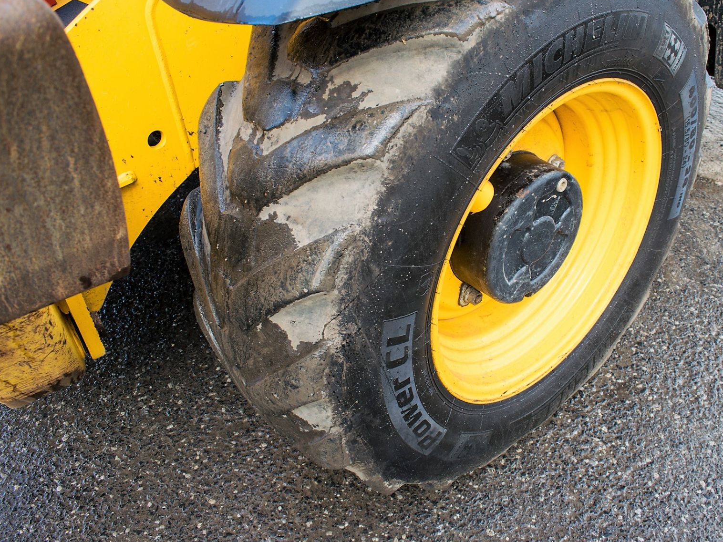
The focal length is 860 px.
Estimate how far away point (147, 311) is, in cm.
210.5
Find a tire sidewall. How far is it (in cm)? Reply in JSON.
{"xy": [457, 181], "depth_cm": 124.1}
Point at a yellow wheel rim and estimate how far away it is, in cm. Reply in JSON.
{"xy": [590, 265], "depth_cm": 179.8}
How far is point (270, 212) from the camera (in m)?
1.207
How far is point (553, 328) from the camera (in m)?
1.744
